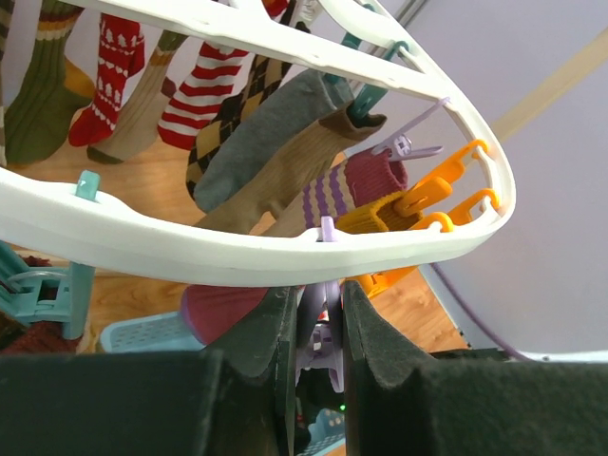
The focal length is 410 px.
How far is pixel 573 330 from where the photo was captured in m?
0.76

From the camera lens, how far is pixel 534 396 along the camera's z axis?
3.1cm

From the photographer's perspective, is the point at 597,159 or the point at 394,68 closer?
the point at 394,68

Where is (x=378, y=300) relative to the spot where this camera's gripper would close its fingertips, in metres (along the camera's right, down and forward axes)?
(0.142, 0.124, 0.656)

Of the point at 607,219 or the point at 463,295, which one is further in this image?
the point at 463,295

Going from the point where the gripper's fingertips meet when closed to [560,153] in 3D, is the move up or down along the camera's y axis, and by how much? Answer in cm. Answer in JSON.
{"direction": "up", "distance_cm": 15.7}

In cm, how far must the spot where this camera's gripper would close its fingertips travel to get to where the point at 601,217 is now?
75.7

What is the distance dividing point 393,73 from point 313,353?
0.644 ft

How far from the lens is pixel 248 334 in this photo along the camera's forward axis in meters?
0.09

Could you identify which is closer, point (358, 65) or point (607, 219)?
point (358, 65)

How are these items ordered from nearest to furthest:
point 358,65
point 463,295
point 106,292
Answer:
point 358,65 → point 106,292 → point 463,295

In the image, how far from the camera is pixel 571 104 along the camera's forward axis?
69.9 centimetres

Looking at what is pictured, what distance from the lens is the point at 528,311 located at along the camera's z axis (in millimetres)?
822

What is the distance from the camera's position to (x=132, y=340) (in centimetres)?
47.3

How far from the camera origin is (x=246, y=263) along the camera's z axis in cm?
10.9

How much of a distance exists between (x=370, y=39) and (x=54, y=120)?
1.305 ft

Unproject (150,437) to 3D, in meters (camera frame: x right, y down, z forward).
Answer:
(-0.011, 0.016, 0.031)

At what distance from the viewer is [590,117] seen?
0.68m

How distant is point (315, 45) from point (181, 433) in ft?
0.75

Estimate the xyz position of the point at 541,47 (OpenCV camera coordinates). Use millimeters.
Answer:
(429, -326, 718)

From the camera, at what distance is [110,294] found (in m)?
0.55

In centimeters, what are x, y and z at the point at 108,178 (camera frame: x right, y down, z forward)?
(-29.8, -7.6, 63.9)

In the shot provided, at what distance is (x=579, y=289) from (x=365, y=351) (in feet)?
2.76

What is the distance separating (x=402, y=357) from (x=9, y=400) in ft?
0.20

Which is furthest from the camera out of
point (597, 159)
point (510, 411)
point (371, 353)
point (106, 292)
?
point (597, 159)

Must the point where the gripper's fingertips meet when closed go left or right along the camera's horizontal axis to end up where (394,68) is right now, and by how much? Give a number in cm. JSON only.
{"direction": "right", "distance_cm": 5.3}
